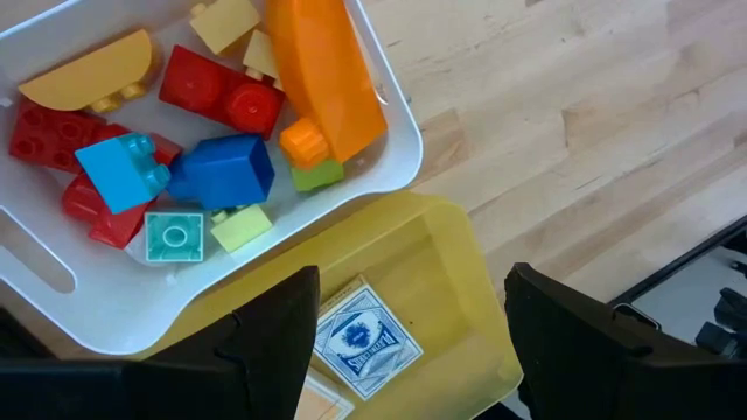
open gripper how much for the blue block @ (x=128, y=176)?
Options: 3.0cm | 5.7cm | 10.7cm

3.0cm

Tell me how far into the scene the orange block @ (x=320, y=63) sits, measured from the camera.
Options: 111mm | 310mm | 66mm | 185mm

185mm

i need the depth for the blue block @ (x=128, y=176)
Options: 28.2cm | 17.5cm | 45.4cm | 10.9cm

17.5cm

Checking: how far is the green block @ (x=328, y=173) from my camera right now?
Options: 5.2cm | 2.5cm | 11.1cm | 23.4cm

23.4cm

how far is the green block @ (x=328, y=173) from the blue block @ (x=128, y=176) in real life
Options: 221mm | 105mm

105mm

